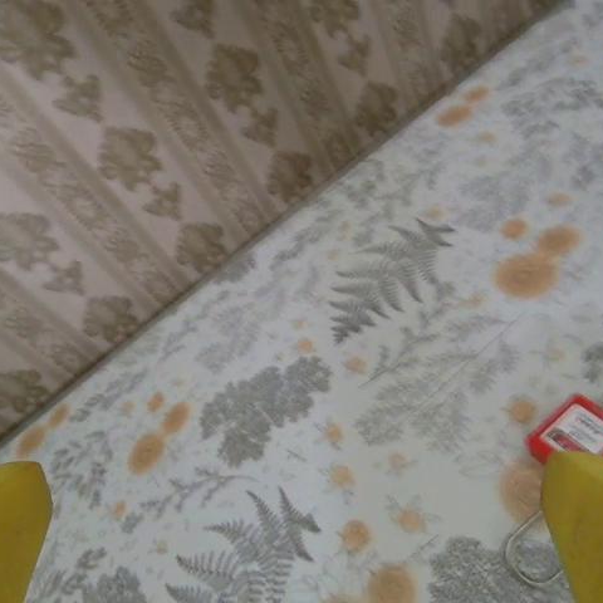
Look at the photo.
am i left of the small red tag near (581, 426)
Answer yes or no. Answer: Yes.
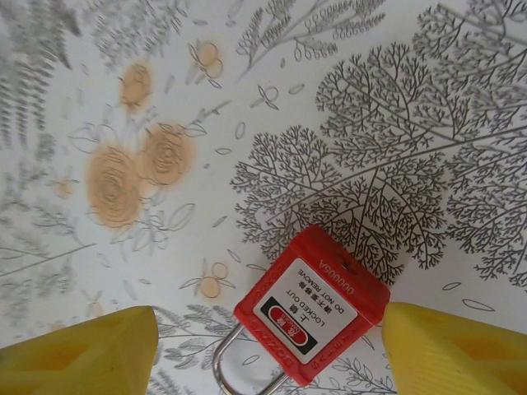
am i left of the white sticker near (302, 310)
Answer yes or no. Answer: Yes.
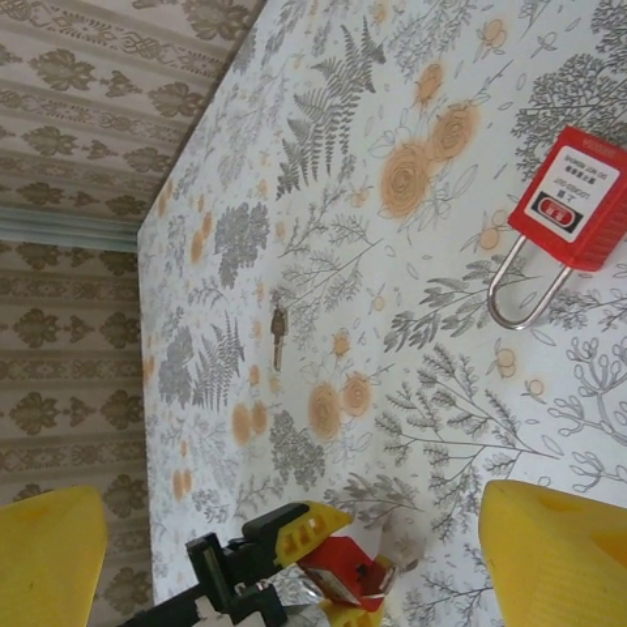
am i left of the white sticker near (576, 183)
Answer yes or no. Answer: Yes.
